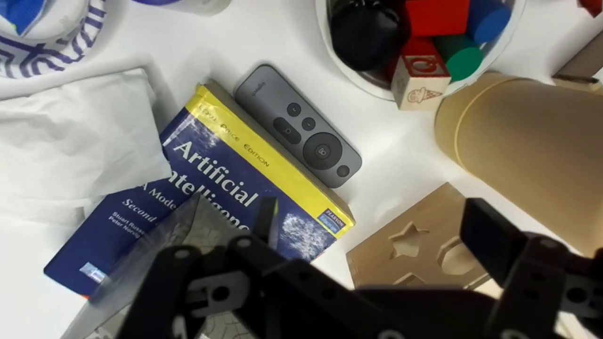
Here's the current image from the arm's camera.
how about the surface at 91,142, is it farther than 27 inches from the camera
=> No.
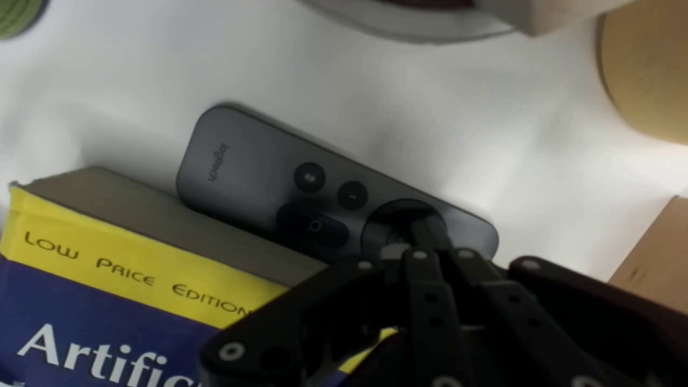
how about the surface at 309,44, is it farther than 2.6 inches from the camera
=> Yes.
